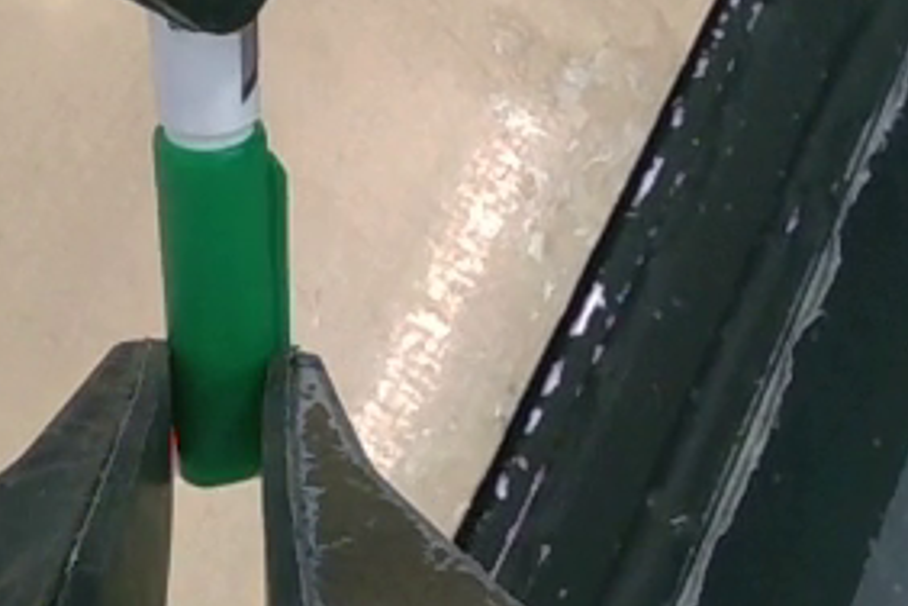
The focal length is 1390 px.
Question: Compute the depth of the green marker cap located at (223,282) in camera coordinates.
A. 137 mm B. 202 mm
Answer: A

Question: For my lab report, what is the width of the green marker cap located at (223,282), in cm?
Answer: 1.2 cm.

